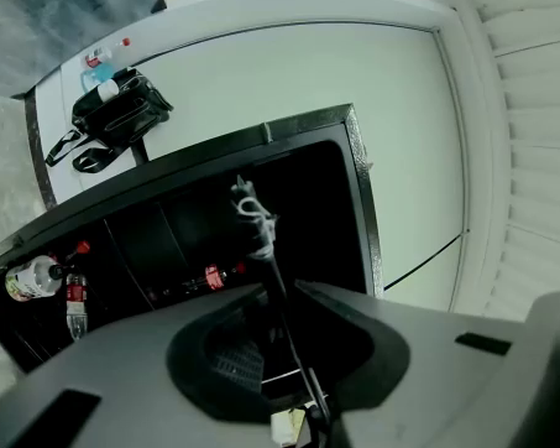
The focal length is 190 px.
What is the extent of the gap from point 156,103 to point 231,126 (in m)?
0.323

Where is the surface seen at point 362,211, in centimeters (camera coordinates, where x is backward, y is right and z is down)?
(-22.8, 10.6, -1.5)

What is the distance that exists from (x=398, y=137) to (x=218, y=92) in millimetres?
1009

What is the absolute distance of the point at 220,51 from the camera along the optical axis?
611 mm

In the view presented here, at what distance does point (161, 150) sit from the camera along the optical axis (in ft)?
2.271

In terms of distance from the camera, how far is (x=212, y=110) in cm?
68.7

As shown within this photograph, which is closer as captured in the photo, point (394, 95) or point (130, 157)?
point (130, 157)

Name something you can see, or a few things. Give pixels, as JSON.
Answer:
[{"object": "shelf", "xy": [315, 212]}]

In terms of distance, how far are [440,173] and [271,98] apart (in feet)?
4.209

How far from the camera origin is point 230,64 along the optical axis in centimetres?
63.9

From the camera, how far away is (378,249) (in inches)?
10.00

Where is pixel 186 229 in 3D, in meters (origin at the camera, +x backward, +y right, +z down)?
(-0.473, -0.251, 0.020)

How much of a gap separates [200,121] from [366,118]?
2.725ft

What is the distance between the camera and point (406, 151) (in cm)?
94.3

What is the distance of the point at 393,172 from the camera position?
96.1 cm

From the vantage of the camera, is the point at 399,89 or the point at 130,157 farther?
the point at 399,89

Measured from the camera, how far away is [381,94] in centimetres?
80.8

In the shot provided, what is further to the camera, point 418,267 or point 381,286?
point 418,267
